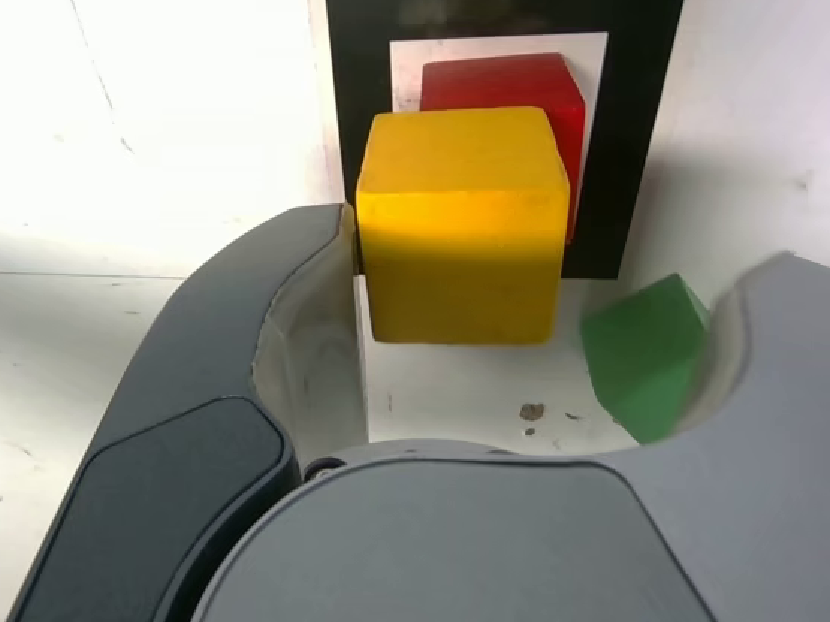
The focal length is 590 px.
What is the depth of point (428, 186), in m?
0.11
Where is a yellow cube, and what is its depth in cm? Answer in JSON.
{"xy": [462, 189], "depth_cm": 10.9}
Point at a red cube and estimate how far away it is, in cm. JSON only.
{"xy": [528, 79], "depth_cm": 15.3}
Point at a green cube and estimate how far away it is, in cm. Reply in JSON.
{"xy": [642, 341], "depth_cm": 19.7}
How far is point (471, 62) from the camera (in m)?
0.17
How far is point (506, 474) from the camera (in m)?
0.06
